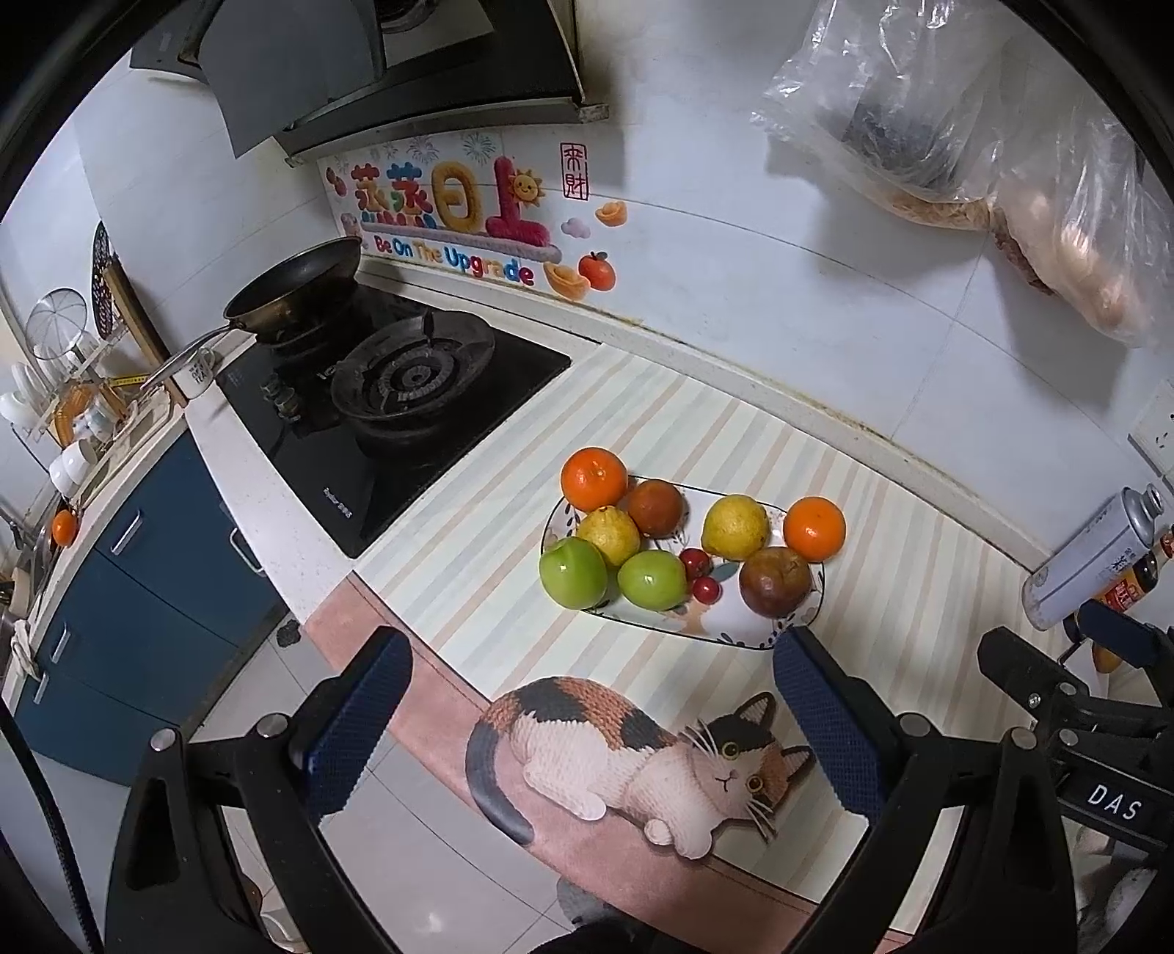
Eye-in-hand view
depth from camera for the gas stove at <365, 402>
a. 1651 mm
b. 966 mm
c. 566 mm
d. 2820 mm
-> c
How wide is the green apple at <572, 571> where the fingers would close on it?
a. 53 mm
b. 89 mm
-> a
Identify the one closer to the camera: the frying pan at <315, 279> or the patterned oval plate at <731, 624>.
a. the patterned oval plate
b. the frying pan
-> a
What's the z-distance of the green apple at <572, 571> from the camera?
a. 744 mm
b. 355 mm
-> b
